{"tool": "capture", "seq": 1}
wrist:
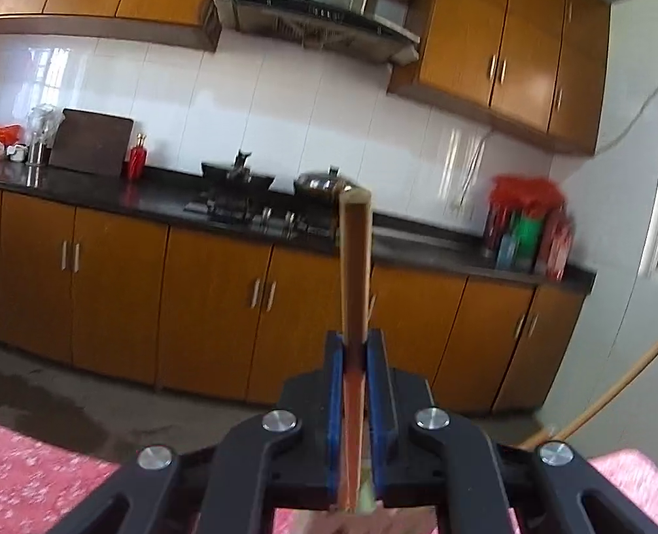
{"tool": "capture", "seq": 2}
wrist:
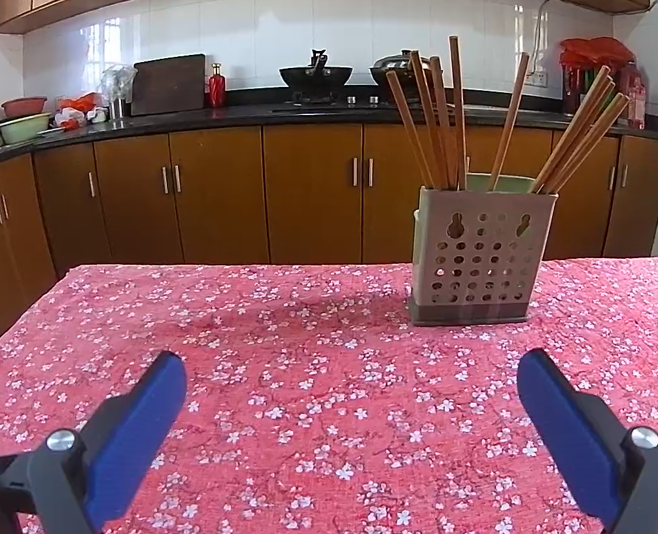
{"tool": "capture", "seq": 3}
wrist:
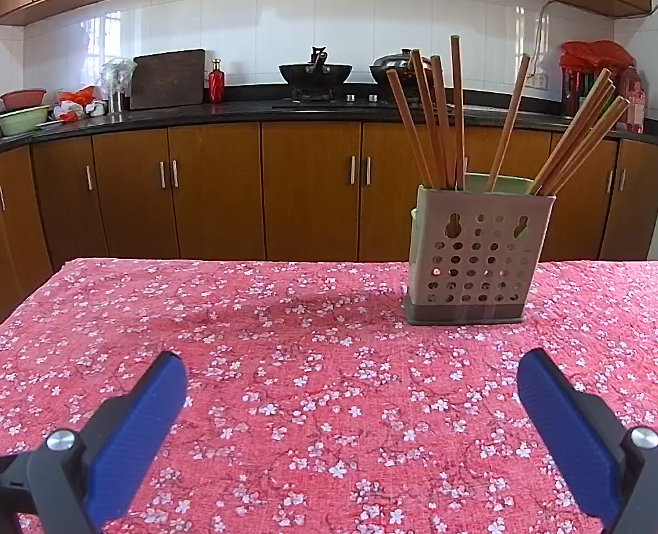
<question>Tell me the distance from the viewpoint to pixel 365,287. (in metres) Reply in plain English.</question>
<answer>Pixel 365,287 sits 0.46 metres from the camera.</answer>
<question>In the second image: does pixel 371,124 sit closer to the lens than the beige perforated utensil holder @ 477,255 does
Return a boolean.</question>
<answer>False</answer>
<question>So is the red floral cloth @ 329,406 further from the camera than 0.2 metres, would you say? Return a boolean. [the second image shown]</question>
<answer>True</answer>
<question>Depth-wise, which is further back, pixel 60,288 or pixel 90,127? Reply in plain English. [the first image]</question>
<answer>Of the two, pixel 60,288 and pixel 90,127, the farther is pixel 90,127.</answer>
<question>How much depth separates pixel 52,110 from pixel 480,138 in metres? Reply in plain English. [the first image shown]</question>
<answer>Seen from the camera, pixel 480,138 lies further off than pixel 52,110 by about 0.49 metres.</answer>
